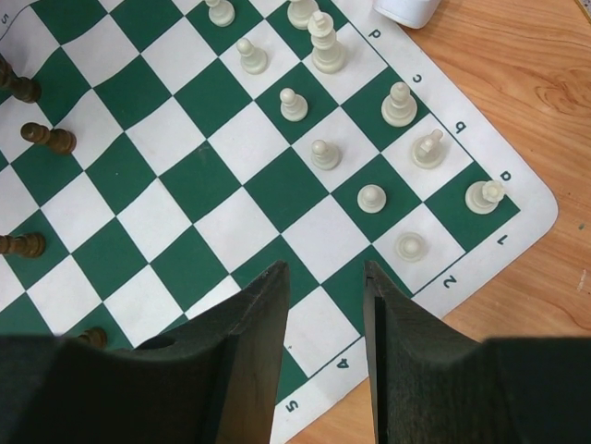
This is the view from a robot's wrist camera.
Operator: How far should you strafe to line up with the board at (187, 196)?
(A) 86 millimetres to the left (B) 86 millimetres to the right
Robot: A
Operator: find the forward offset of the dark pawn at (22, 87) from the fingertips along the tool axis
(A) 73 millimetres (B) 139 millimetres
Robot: B
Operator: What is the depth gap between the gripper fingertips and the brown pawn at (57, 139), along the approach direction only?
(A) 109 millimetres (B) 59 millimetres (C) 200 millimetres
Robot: A
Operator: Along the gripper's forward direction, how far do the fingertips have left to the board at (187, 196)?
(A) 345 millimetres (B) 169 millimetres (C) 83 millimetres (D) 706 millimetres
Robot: C
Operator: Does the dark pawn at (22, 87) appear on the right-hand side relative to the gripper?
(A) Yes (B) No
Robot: B
